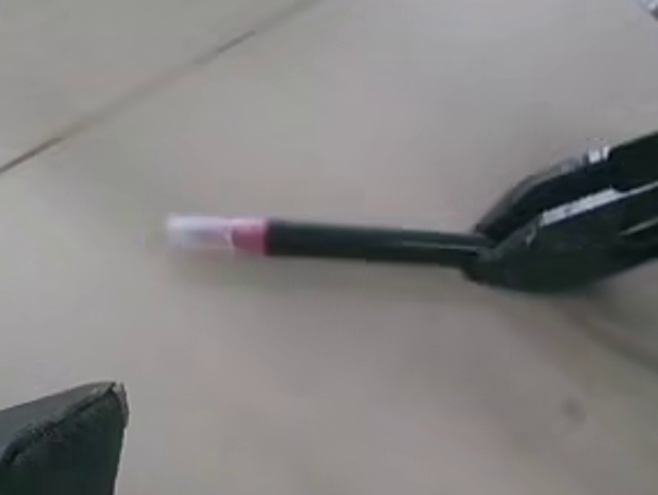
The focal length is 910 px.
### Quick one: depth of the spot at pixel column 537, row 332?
0.269 m

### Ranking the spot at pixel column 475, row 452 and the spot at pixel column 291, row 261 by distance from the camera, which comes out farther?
the spot at pixel column 291, row 261

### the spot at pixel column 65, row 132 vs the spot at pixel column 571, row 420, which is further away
the spot at pixel column 65, row 132

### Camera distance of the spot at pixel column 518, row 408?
0.249 m

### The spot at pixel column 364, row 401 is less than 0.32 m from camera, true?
yes

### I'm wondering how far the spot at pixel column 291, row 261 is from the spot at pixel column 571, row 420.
0.099 m

